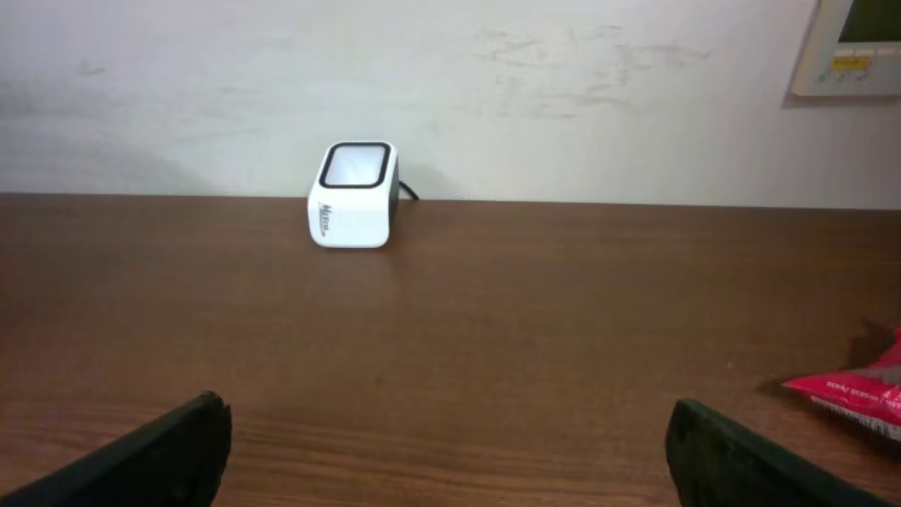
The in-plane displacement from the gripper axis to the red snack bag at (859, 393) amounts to 248 mm right and 120 mm down.
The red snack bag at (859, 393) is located 310 mm from the end effector's fingertips.
